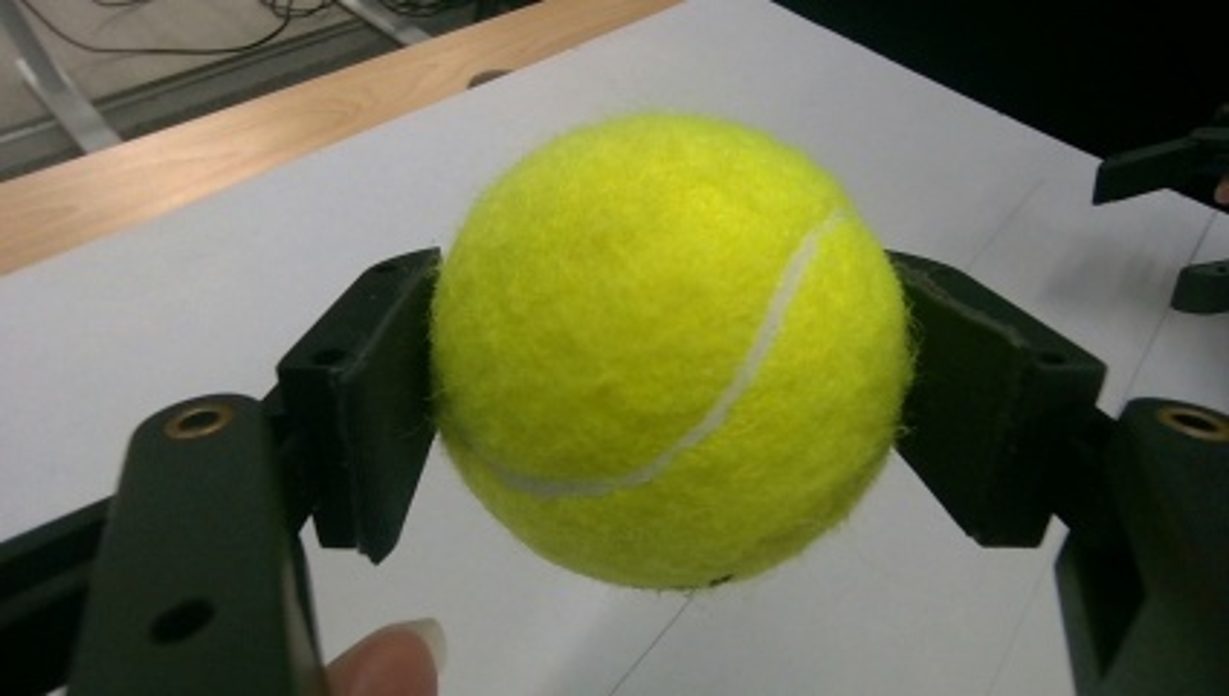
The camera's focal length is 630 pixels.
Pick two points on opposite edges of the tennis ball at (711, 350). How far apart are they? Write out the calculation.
Real size ~ 6.8 cm
Edges: (433, 350), (908, 350)
Size in pixels = 908 - 433 = 475 px
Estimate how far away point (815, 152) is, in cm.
40.4
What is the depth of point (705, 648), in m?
0.208
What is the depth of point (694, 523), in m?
0.081
